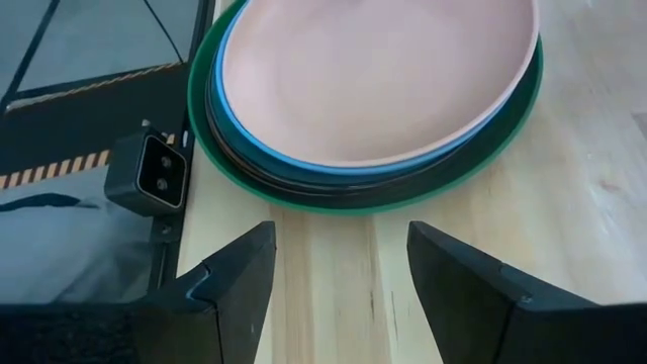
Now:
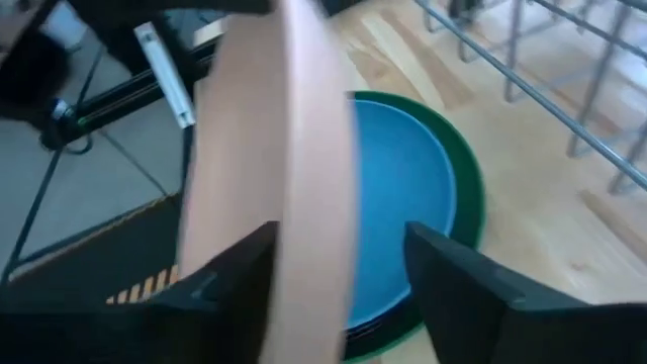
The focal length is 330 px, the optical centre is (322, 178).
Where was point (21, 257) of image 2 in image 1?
[20, 89]
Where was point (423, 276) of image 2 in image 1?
on the gripper
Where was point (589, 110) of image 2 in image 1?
out of view
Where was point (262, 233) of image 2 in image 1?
on the gripper
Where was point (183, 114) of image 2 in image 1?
out of view
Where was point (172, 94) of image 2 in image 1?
out of view
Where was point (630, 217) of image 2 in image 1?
out of view
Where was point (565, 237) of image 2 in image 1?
[605, 156]
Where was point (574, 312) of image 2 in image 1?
on the gripper
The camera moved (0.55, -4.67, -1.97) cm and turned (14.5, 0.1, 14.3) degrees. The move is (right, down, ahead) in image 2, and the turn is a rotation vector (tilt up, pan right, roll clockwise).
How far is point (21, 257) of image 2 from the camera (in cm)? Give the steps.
Match in image 1: (20, 89)
Lens distortion: small
Without the rotation = (20, 89) rotated by (-14.5, -0.1, -14.3) degrees = (19, 250)
Disparity in y = 250 - 257 = -7 px, too small to triangulate
Depth by eye ≈ 174.8 cm
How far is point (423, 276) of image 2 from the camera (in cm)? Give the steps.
Match in image 1: it moves with the camera, so can't triangulate
Depth by eye ≈ 9.0 cm
